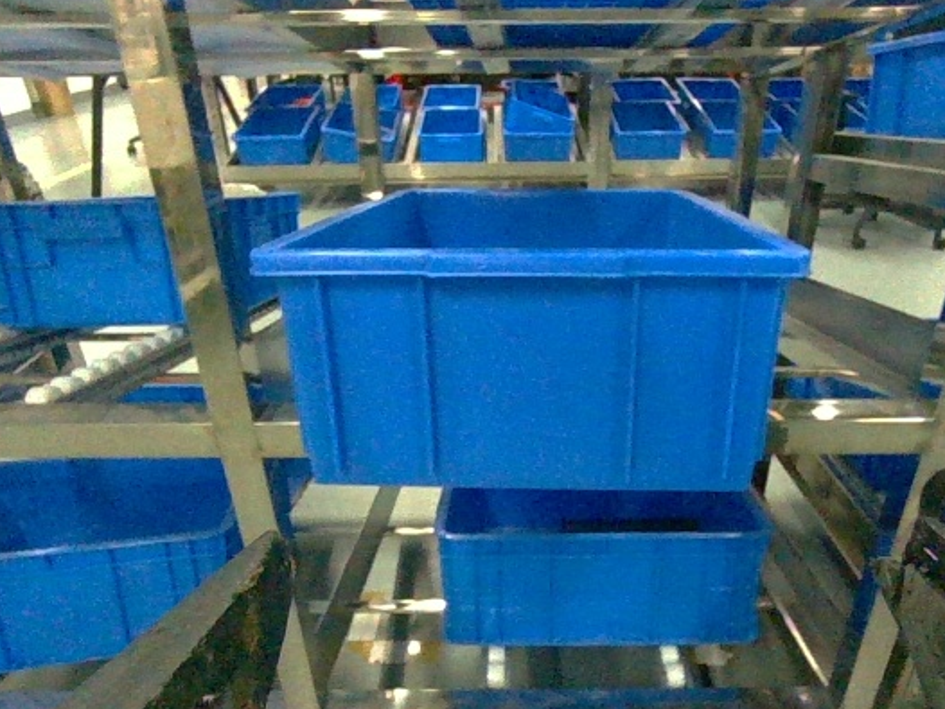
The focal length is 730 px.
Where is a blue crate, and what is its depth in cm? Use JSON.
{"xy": [500, 350], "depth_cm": 47.0}
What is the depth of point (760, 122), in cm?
120.1
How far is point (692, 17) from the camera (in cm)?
74.5
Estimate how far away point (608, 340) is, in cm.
46.5
